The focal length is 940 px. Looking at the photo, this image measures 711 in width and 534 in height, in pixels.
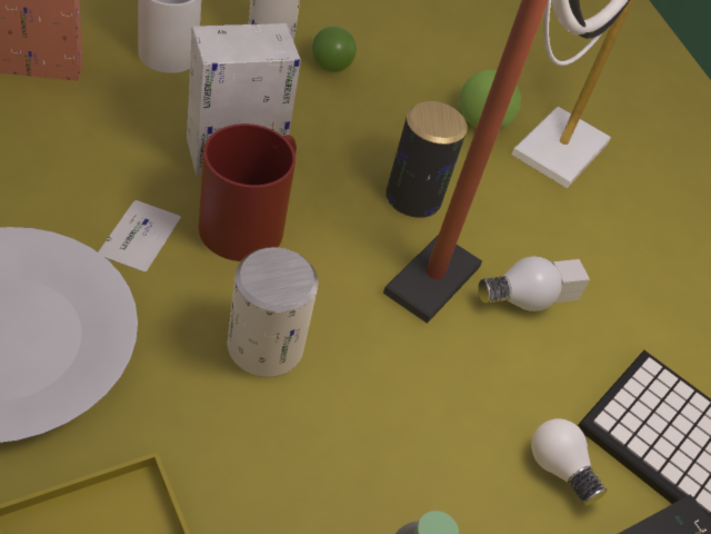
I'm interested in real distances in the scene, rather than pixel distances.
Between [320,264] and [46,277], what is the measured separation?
27.7 centimetres

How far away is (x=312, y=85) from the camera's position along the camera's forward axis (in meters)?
1.188

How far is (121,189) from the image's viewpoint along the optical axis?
1016mm

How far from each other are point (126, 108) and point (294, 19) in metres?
0.236

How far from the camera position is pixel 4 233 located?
925mm

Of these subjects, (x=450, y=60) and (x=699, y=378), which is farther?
(x=450, y=60)

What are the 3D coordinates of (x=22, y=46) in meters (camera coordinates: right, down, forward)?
(-0.381, -0.252, 1.075)

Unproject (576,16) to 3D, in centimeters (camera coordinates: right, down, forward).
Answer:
(20.1, -22.9, 85.7)

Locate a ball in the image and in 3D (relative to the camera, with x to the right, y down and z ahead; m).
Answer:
(333, 49), at (-0.027, -0.270, 1.168)

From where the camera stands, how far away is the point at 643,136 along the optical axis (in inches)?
48.70

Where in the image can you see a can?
(426, 158)

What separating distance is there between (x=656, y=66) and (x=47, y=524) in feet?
3.371

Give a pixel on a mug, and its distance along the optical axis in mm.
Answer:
[239, 206], 918 mm

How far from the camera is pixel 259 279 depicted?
0.826 m

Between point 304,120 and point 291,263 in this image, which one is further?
point 304,120

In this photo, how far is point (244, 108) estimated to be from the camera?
3.253ft

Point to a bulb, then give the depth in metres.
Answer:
(524, 285), 0.965 metres

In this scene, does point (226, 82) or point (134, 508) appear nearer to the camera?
point (134, 508)

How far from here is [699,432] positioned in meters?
0.918

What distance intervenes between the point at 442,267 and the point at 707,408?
30.0 cm

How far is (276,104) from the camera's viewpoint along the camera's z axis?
999 millimetres
